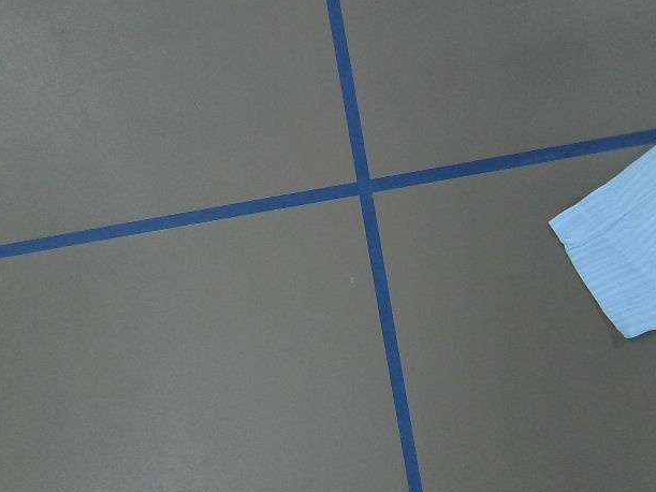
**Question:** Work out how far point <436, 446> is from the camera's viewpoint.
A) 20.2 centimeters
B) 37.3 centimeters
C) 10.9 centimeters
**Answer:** B

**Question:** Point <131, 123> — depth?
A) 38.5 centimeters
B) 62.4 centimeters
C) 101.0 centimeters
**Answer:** A

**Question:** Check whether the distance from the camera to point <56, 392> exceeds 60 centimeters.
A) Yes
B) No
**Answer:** B

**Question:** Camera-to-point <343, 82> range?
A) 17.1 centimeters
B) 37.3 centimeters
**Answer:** B

